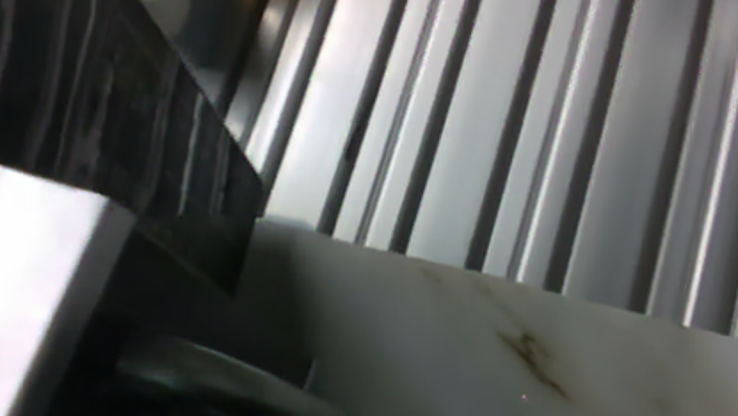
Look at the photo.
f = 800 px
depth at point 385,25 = 45.9 cm
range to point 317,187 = 43.1 cm
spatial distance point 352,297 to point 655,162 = 16.9 cm
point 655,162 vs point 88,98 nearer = Point 88,98
